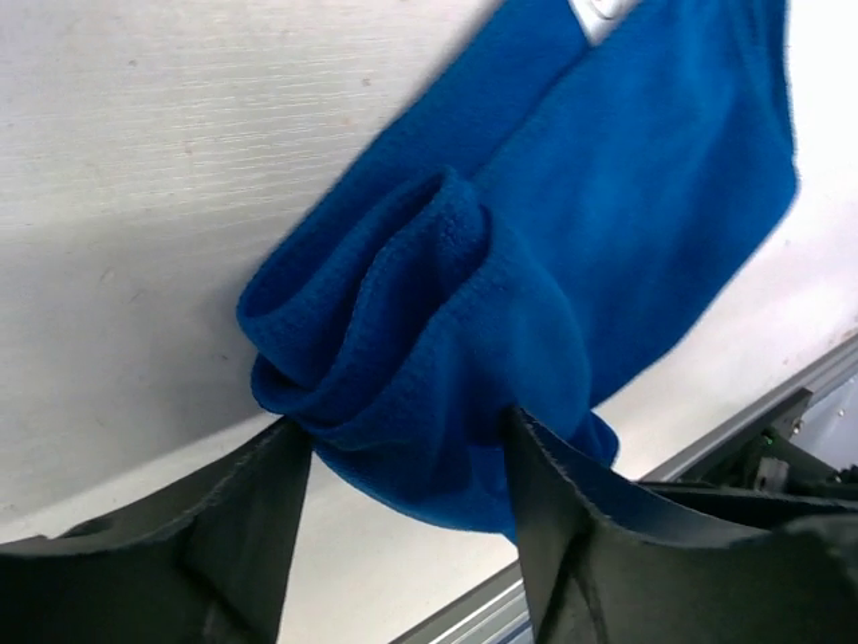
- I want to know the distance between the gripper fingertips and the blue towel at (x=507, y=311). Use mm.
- I'd put it at 40 mm.
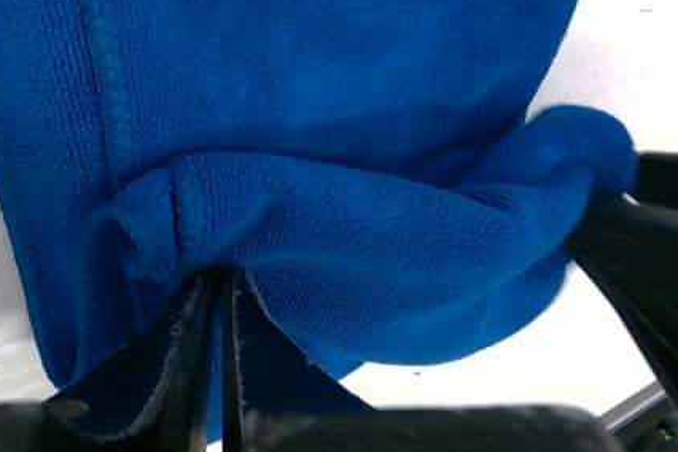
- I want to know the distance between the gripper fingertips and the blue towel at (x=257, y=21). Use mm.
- I'd put it at 60 mm.
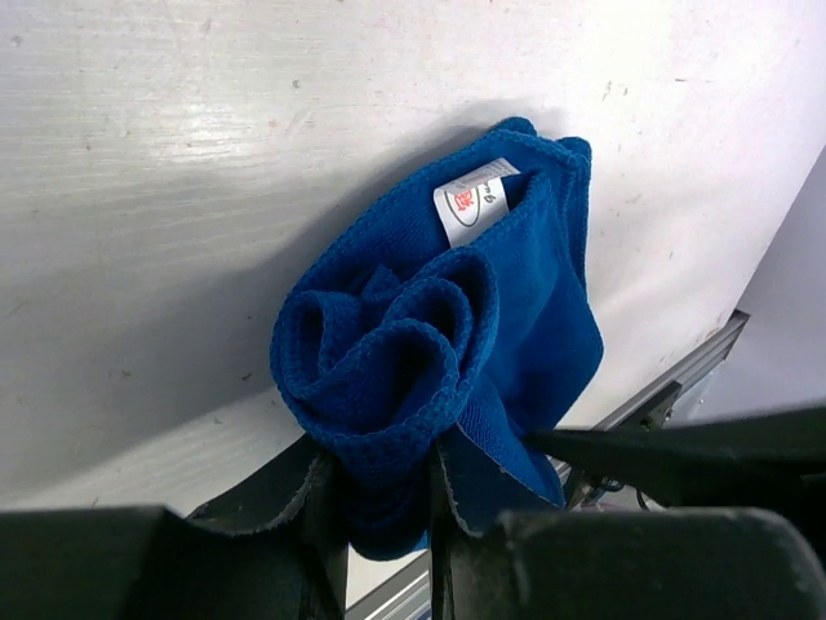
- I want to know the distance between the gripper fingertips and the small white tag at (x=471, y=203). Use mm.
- I'd put it at 62 mm.
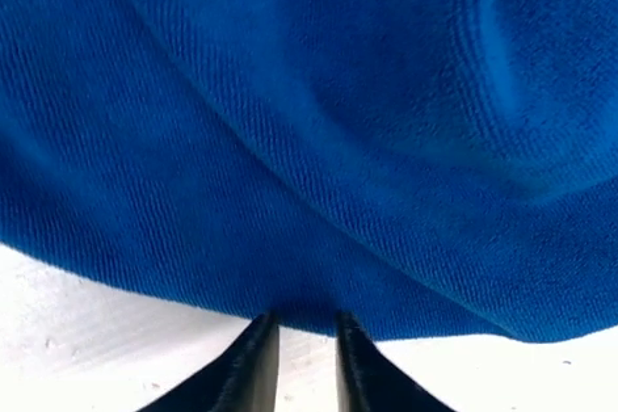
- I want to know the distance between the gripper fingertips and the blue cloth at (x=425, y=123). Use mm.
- I'd put it at 67 mm.
